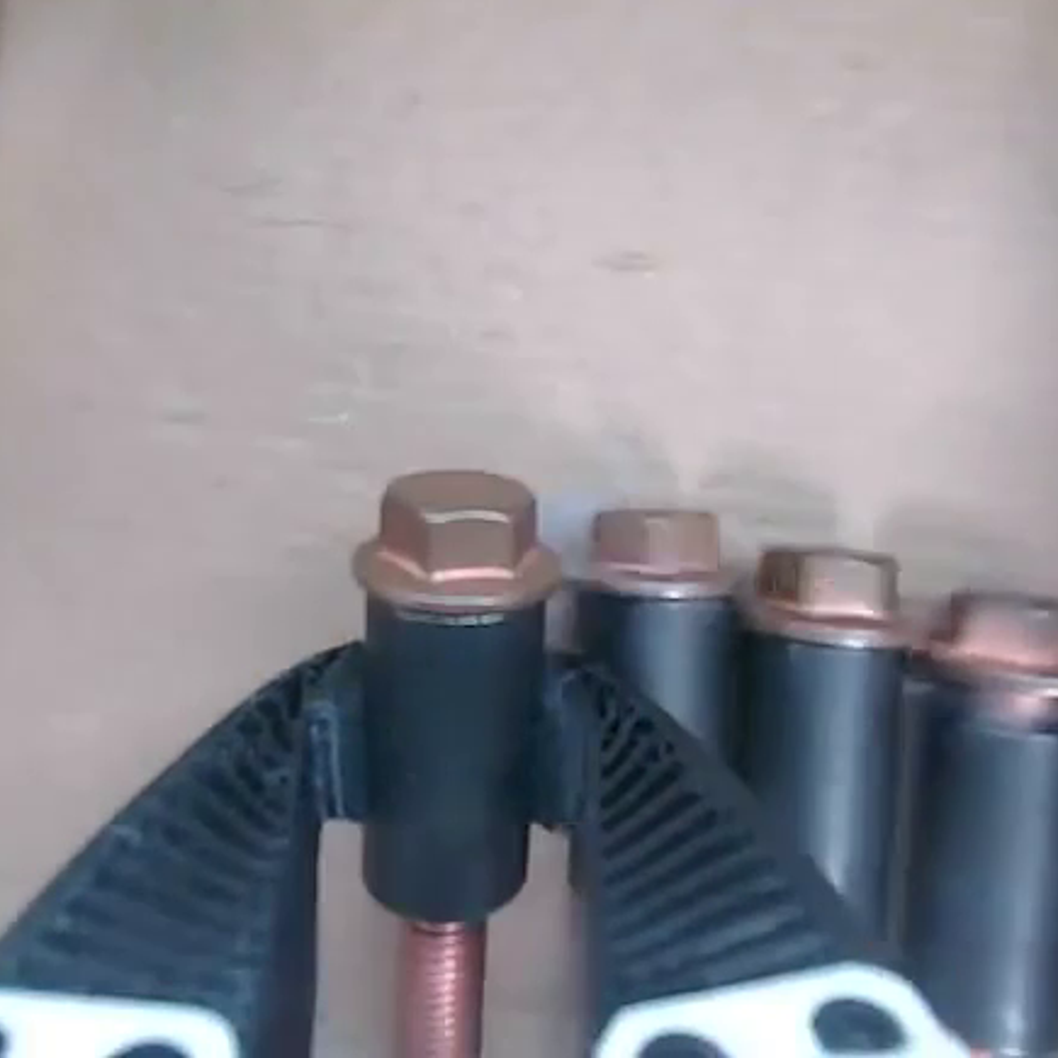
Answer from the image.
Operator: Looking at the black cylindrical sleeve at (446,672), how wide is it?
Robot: It's about 1.7 centimeters across.
